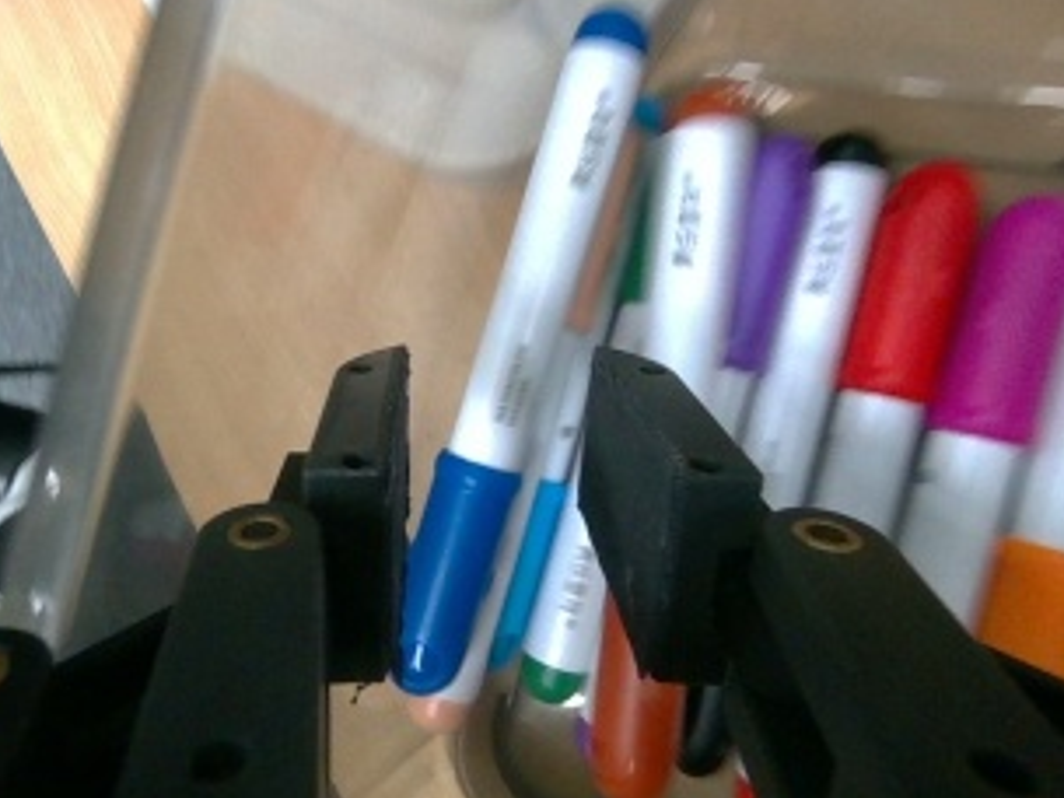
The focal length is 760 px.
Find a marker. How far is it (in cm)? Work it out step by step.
Pixel: (481, 460)
Endpoints: (408, 691), (625, 11)
Size in the image = √((625 − 408)² + (691 − 11)²) = 714 px
Real size ≈ 13.7 cm
Depth = focal length × real size ÷ size in the image = 760 × 13.7 ÷ 714 = 14.6 cm
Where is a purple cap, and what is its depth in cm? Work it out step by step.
Pixel: (992, 386)
Endpoints: (978, 432), (1042, 199)
Size in the image = √((1042 − 978)² + (432 − 199)²) = 242 px
Real size ≈ 4.5 cm
Depth = focal length × real size ÷ size in the image = 760 × 4.5 ÷ 242 = 14.1 cm
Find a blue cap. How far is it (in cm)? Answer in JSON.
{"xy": [610, 22], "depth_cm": 14.3}
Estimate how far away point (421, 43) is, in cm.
20.3
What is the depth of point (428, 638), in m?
0.147
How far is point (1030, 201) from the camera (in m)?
0.142
